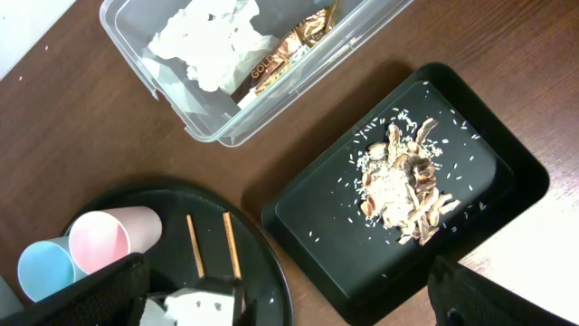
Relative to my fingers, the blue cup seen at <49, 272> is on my left.
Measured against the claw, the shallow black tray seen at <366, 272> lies right.
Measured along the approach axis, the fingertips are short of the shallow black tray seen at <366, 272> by 20.7 centimetres.
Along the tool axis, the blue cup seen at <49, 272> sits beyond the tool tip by 18.1 centimetres.
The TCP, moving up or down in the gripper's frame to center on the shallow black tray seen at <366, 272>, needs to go 20.8 centimetres down.
